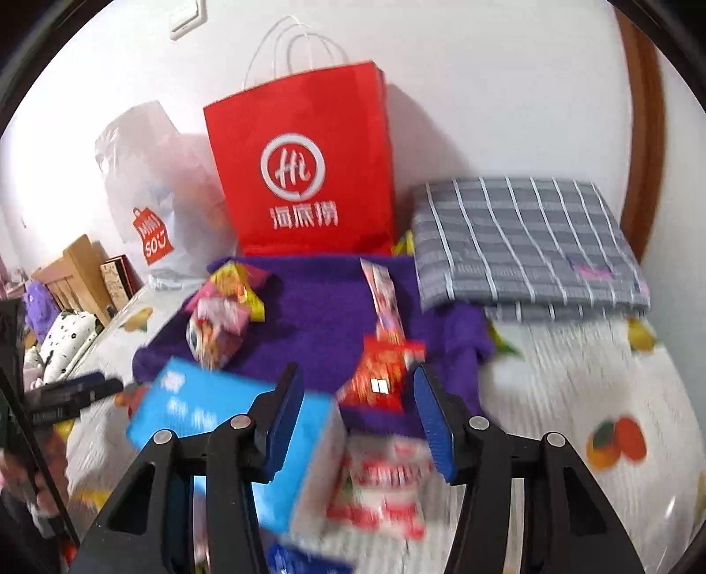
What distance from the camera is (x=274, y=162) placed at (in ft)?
0.941

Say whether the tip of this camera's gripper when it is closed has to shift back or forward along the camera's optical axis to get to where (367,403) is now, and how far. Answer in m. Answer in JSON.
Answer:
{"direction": "forward", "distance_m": 0.059}

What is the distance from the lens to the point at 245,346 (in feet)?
0.894

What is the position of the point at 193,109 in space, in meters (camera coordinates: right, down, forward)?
(-0.298, -0.343, 0.330)

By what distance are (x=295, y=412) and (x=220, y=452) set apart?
3.9 centimetres

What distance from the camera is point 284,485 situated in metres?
0.110

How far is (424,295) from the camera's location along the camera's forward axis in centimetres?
25.7

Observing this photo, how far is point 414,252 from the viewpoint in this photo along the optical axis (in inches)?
11.95

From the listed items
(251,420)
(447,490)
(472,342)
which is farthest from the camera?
(472,342)

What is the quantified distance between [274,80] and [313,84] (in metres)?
0.049

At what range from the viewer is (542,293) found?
22.2cm

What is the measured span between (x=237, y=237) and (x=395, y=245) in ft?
0.822

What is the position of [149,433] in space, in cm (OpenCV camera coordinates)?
(-14.5, 9.2, 13.0)

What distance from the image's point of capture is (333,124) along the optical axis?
0.826ft

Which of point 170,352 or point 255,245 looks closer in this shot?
point 170,352

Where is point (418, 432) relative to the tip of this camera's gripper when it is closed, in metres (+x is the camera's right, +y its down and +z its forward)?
(0.038, 0.048, 0.028)

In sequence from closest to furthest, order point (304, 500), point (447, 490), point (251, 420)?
point (251, 420) < point (304, 500) < point (447, 490)

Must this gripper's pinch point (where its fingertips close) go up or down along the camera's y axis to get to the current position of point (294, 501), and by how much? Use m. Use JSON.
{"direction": "down", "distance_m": 0.062}

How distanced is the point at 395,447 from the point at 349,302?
0.177 m

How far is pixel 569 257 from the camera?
263 mm

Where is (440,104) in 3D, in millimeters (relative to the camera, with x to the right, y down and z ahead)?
(117, -280, 303)

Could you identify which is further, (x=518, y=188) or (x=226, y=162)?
(x=518, y=188)

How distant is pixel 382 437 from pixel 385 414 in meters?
0.027

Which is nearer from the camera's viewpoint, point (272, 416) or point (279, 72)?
point (272, 416)

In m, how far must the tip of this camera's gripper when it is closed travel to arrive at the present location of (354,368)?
0.110

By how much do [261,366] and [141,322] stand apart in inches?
10.67

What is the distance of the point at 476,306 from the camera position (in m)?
0.238
